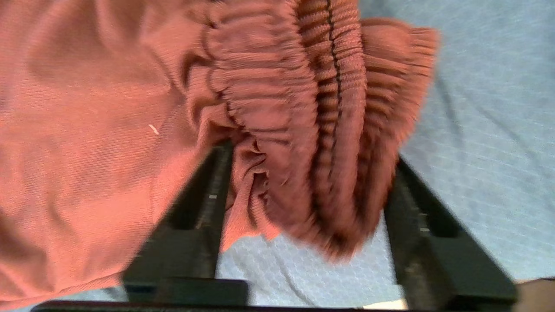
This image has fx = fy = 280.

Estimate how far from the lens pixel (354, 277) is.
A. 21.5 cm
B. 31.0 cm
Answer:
A. 21.5 cm
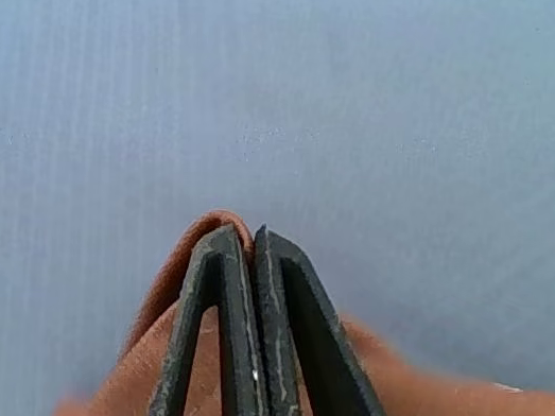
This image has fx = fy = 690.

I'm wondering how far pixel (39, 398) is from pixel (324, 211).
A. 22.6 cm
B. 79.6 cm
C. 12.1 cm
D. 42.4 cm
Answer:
C. 12.1 cm
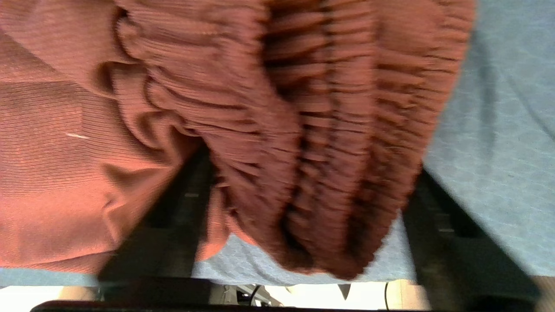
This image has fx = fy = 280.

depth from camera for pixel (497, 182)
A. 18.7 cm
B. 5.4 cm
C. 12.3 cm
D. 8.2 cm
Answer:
C. 12.3 cm
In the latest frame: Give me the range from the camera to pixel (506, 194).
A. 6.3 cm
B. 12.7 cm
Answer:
B. 12.7 cm
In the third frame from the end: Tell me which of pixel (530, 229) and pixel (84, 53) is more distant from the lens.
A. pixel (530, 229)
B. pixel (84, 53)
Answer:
A. pixel (530, 229)
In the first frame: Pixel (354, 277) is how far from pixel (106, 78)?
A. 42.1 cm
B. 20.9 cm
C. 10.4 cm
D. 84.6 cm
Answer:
B. 20.9 cm
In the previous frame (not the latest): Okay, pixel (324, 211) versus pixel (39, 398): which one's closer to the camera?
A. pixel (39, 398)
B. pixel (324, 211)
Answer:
A. pixel (39, 398)
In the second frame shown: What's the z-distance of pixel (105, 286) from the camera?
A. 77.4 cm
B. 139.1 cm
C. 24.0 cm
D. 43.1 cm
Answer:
C. 24.0 cm
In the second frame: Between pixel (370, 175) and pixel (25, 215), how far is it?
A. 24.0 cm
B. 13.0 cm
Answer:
B. 13.0 cm
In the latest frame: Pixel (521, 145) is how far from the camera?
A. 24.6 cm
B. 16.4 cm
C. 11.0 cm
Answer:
C. 11.0 cm
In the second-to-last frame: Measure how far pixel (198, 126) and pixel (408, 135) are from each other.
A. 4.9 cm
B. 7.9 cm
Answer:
B. 7.9 cm
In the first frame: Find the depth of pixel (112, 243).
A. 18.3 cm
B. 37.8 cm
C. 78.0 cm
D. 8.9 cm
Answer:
A. 18.3 cm
